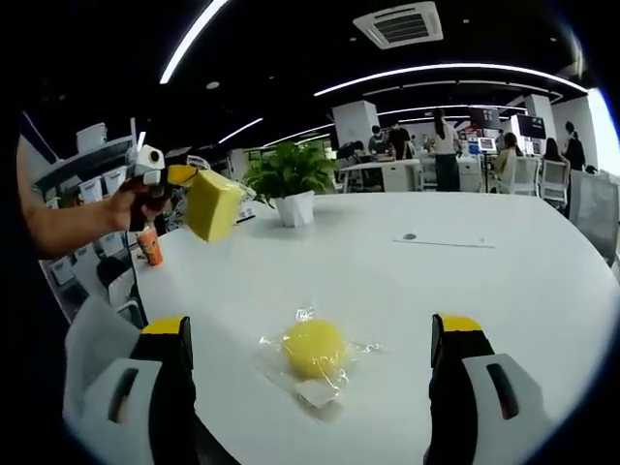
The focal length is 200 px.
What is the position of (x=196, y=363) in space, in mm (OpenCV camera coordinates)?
(-189, 221, 239)

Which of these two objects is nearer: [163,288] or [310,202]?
[163,288]

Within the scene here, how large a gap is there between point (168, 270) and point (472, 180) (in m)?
3.380

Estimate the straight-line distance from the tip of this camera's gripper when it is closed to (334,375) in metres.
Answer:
0.152

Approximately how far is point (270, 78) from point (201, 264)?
3.731 m

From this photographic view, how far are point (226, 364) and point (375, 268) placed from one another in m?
0.347

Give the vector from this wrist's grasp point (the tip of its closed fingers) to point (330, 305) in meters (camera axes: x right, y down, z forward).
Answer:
(0.023, 0.082, 0.217)

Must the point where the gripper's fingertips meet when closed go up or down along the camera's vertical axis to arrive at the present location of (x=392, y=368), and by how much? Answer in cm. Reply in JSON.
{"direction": "down", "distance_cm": 12.0}

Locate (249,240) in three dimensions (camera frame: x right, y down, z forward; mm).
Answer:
(-240, 47, 763)

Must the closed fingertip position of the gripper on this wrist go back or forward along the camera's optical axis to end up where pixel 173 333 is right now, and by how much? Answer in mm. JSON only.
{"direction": "back", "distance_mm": 56}

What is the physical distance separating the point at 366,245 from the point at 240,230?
63.6cm

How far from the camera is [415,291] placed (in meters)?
0.322

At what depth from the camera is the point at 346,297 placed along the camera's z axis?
0.356m

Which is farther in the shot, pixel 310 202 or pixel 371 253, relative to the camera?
pixel 310 202

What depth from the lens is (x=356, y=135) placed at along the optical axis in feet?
17.333

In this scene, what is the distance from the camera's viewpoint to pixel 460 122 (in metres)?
4.628

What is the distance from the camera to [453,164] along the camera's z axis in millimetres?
2055

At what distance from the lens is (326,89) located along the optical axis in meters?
3.608

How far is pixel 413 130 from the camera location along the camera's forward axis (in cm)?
553.1

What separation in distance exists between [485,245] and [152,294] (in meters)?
0.951

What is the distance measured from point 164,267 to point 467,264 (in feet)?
3.246

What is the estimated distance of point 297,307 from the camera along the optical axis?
1.165 ft

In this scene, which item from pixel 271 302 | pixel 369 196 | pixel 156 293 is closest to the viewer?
pixel 271 302

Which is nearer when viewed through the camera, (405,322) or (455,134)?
(405,322)

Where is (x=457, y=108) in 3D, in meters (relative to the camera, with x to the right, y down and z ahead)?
(4.480, -3.672, 4.243)

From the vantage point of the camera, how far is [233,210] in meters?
0.264

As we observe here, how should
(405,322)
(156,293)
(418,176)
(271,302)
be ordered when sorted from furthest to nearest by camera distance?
(418,176) > (156,293) > (271,302) > (405,322)
